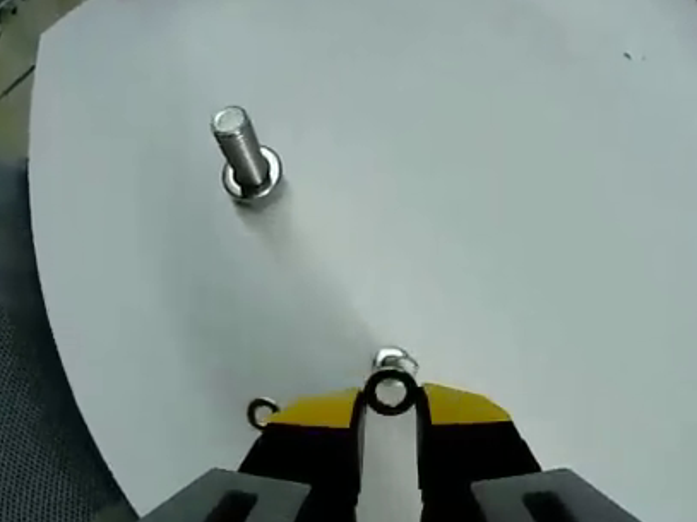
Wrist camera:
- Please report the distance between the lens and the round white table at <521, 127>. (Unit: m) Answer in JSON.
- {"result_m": 0.232}
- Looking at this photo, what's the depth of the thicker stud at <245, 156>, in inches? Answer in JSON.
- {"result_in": 6.8}
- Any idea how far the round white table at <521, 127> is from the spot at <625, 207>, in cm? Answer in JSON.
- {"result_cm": 10.5}
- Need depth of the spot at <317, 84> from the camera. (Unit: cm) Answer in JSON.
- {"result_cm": 24.1}
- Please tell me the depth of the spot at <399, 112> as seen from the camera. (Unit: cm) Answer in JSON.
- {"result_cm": 23.3}
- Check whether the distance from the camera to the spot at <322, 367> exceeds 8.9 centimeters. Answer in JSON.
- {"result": true}
